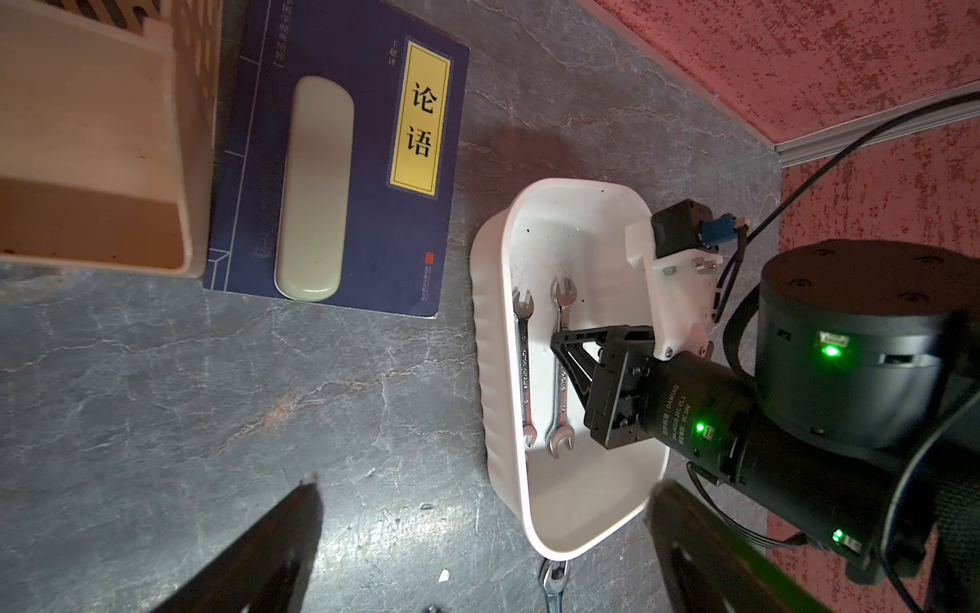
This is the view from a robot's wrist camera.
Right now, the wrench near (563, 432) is 24 cm from the gripper tips.
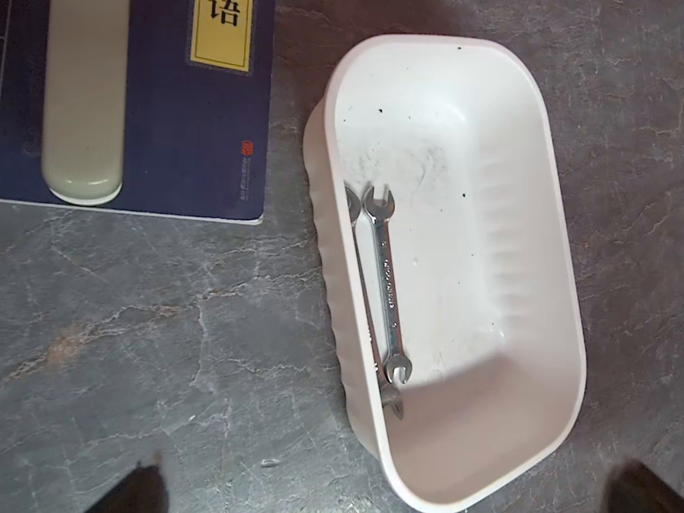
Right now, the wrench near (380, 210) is 22 cm from the gripper tips.
